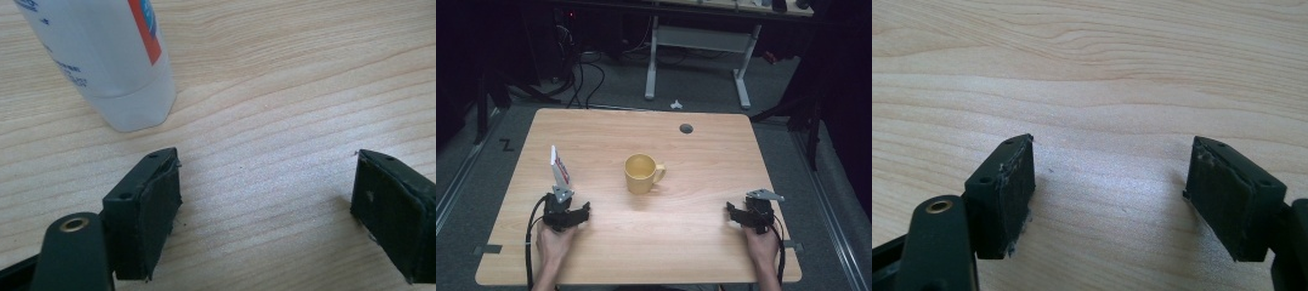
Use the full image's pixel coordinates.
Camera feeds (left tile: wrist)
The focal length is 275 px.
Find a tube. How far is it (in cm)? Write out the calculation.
Location: (108, 59)
Endpoints: (66, 75), (154, 16)
Apparent span = √((154 − 66)² + (75 − 16)²) = 106 px
Real span ≈ 3.5 cm
Depth = focal length × real span / apparent span = 275 × 3.5 / 106 = 9.1 cm
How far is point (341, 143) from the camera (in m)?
0.119
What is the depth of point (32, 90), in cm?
13.3
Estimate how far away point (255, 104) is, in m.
0.130
